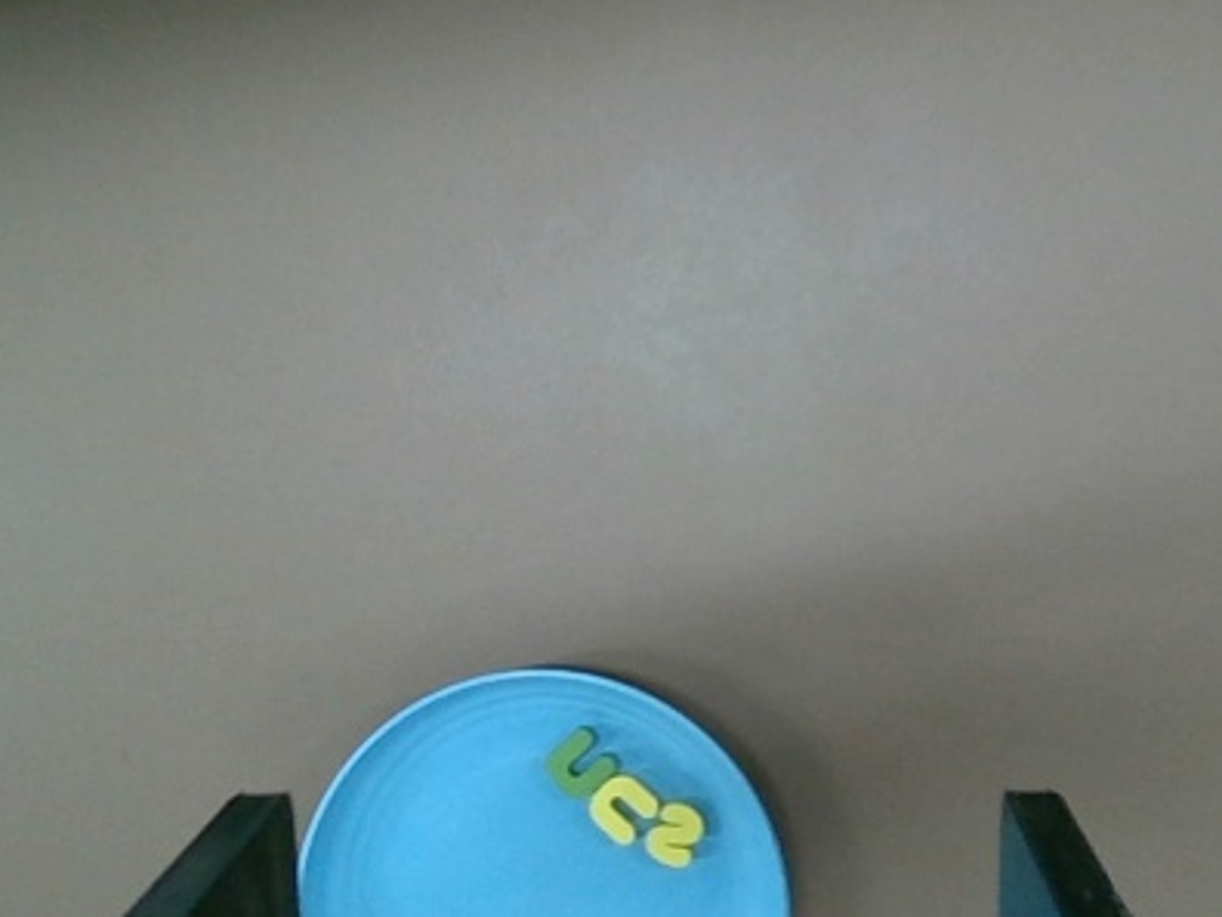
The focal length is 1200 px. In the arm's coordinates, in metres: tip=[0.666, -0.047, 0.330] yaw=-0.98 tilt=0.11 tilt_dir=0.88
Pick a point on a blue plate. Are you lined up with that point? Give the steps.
Blue plate: at (544, 878)
Where the gripper would land: (731, 525)
Error right in the image ≈ -0.079 m
Error up in the image ≈ -0.143 m
Image right, in the arm's axes = (cos(yaw), sin(yaw)) = (cos(-0.98), sin(-0.98)) = (0.557, -0.830)
Image up, in the arm's axes = (-sin(yaw), cos(yaw)) = (0.830, 0.557)
Move = error right × image right + error up × image up = -0.079 × (0.557, -0.830) + (-0.143) × (0.830, 0.557) = (-0.163, -0.014) m
Target = tip + move = (0.666, -0.047) + (-0.163, -0.014) = (0.503, -0.061) m
Length of the move = √((-0.163)² + (-0.014)²) = 0.164 m
Lined up (within 0.02 m)? 0.164 ≥ 0.02, so no
